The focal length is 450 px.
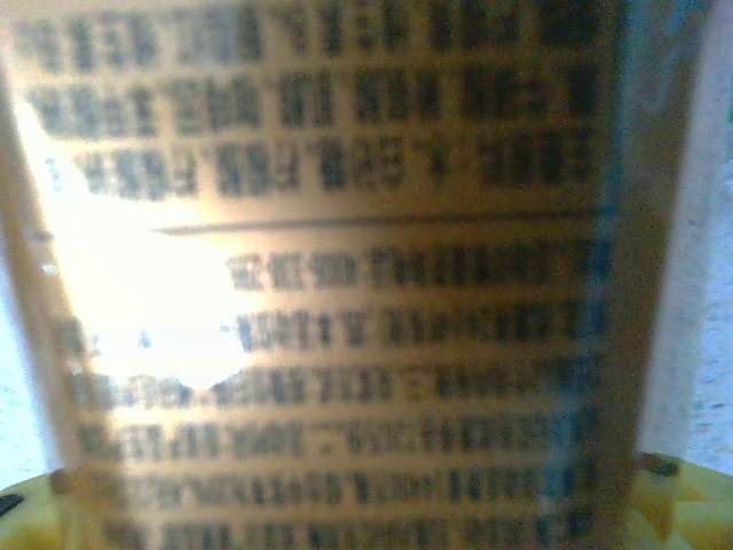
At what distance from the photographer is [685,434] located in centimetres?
16.6

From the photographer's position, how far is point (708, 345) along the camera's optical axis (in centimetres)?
17.0

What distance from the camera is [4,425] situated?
197 mm

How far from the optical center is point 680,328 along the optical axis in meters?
0.172

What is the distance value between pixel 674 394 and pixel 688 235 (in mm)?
63

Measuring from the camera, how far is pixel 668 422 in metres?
0.167

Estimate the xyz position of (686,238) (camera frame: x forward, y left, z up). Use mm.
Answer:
(176, -126, 16)

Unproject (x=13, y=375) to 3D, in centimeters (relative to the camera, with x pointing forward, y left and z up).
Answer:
(20.0, 16.0, -4.3)

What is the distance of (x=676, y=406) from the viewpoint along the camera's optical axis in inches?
6.60

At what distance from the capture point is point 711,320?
6.73 inches

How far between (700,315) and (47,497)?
20.6 cm

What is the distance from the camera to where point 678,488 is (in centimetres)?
6.4

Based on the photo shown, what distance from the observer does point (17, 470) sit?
193 mm

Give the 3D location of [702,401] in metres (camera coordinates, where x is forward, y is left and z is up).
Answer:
(0.167, -0.126, -0.046)
